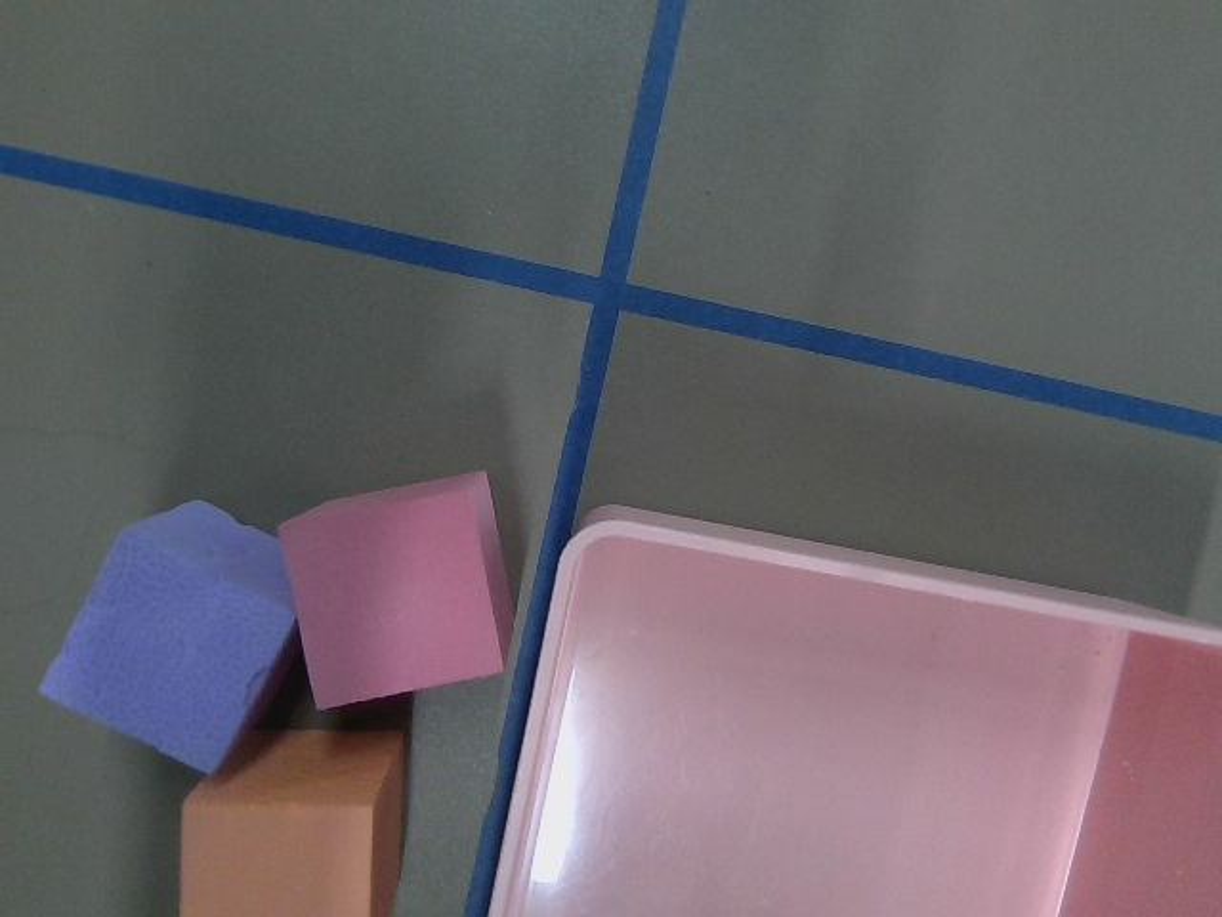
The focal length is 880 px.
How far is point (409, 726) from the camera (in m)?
0.340
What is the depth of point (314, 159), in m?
0.318
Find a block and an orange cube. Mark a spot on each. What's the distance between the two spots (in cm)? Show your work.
Block: at (172, 658), depth ≈ 27.3 cm
Orange cube: at (294, 830), depth ≈ 27.5 cm
Gap in the image plane ≈ 6.6 cm
Depth gap = 27.5 - 27.3 = 0.2 cm
Total distance = √(gap in the image plane² + depth gap²) = √(6.6² + 0.2²) = 6.6 cm
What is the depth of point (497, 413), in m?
0.330
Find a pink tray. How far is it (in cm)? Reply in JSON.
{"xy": [778, 726], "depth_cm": 34.5}
